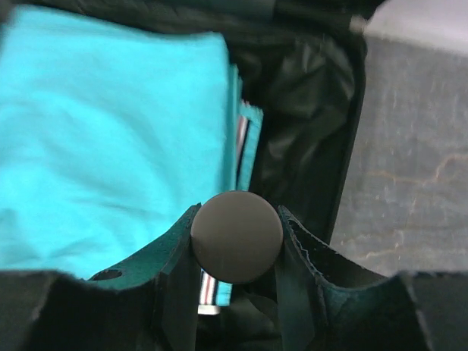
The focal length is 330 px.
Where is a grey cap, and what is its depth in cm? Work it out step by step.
Pixel: (237, 233)
Endpoints: (237, 191), (237, 283)
Size in the image = 283 − 191 = 92 px
True size ≈ 3.0 cm
Distance from the camera = focal length × true size ÷ size in the image = 330 × 3.0 ÷ 92 = 10.8 cm
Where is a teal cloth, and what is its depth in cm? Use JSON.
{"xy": [97, 147], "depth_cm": 30.6}
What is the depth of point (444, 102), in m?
0.404
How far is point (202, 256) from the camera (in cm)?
10.7
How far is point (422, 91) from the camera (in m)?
0.407
